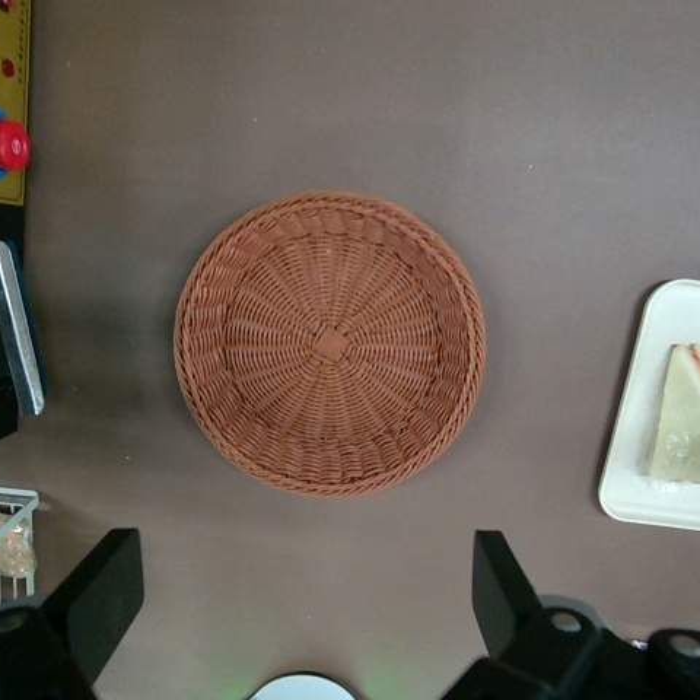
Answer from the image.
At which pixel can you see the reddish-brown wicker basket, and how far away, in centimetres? column 330, row 344, 57.2 cm
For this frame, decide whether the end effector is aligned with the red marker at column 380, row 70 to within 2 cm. No red marker in view.
